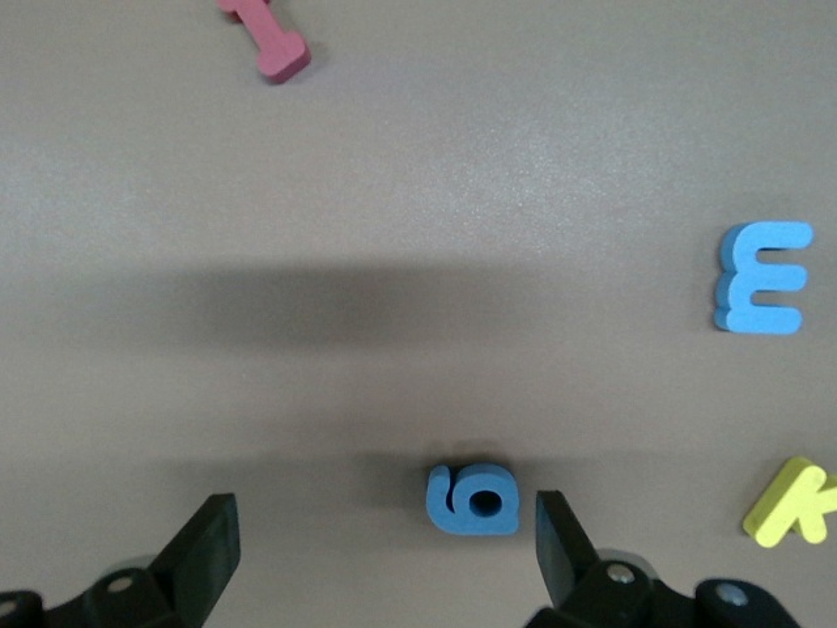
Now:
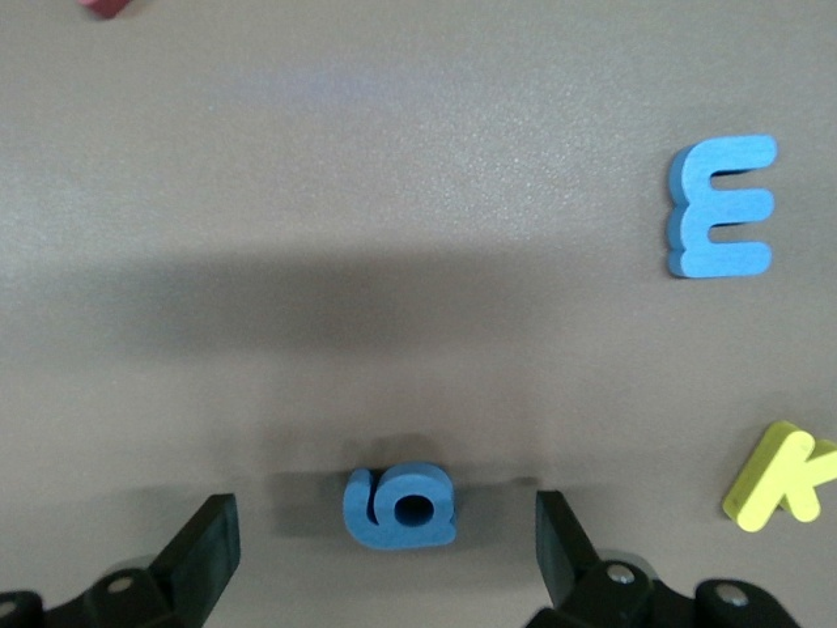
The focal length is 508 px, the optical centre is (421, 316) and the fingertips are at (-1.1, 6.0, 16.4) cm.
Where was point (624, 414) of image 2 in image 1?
[665, 437]
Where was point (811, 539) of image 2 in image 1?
[817, 559]
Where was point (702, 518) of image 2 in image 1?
[725, 533]
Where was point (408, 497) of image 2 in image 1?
[481, 492]
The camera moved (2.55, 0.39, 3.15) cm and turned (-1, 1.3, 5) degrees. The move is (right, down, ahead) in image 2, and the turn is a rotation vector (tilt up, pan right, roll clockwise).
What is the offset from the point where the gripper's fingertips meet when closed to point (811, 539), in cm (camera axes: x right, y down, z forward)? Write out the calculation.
Match in image 1: (817, 559)
Lens distortion: small
Without the rotation = (817, 559) rotated by (1, -1.3, -5) degrees = (815, 510)
Parallax in y = 510 − 539 = -29 px
Pixels from centre = 510 − 316 = 194 px
Depth = (focal length × move down − pixels from centre × move ahead) / parallax = (508 × 0.39 − 194 × 3.15) / (-29) = (198.12 − 611.1) / (-29) = -412.98 / (-29) = 14.2 cm
Right of the camera = (x − centre x) × depth / focal length = (811 − 421) × 14.2 / 508 = 10.9 cm
Down from the camera = (y − centre y) × depth / focal length = (539 − 316) × 14.2 / 508 = 6.2 cm
Offset = (right, down, depth) − fingertips = (10.9, 6.2, 14.2) − (-1.1, 6.0, 16.4) = (12.0, 0.2, -2.2) cm
If I closed now, would that point be between the fingertips? no
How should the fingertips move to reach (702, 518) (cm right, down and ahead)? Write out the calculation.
Match in image 1: (725, 533)
Lens distortion: small
Without the rotation = (725, 533) rotated by (1, -1.3, -5) degrees = (724, 494)
Parallax in y = 494 − 518 = -24 px
Pixels from centre = 494 − 316 = 178 px
Depth = (focal length × move down − pixels from centre × move ahead) / parallax = (508 × 0.39 − 178 × 3.15) / (-24) = (198.12 − 560.7) / (-24) = -362.58 / (-24) = 15.1 cm
Right of the camera ≈ 8.5 cm
Down from the camera ≈ 6.1 cm
Offset = (right, down, depth) − fingertips = (8.5, 6.1, 15.1) − (-1.1, 6.0, 16.4) = (9.6, 0.1, -1.3) cm
If I closed now, would that point be between the fingertips? no
